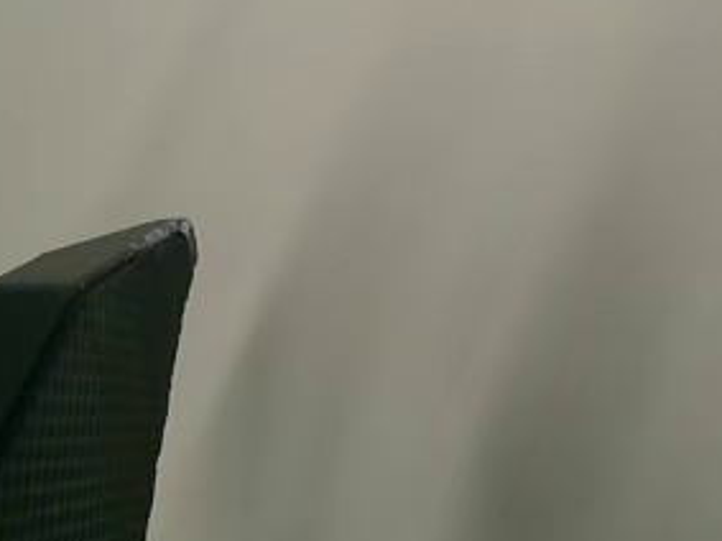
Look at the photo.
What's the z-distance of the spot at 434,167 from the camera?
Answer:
Approximately 15.1 centimeters.
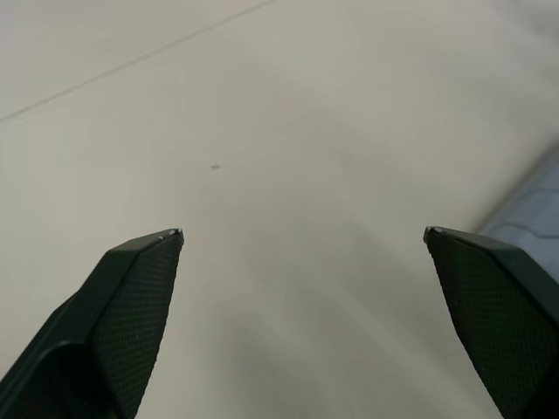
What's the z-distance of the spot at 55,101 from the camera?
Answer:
Approximately 24.9 centimeters.
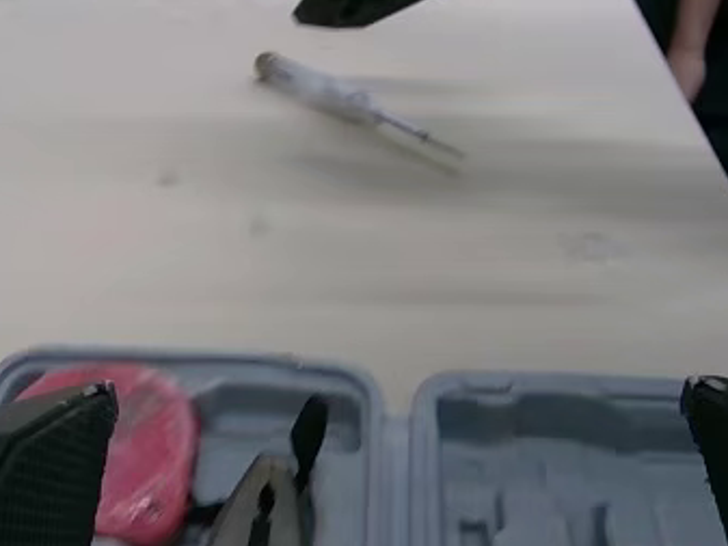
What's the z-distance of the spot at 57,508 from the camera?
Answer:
Approximately 7.9 centimeters.
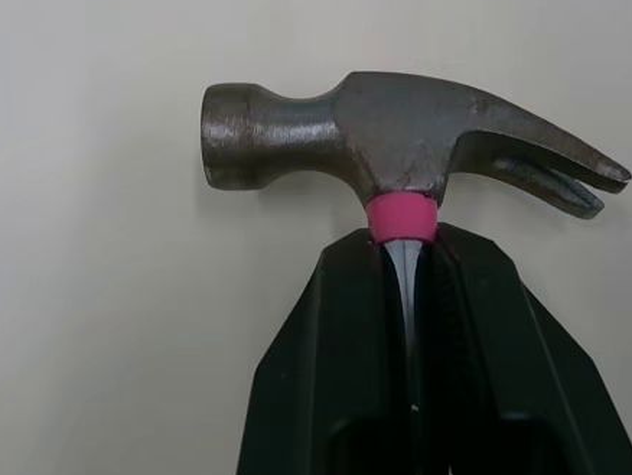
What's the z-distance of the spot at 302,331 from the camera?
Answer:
Approximately 7.0 centimeters.
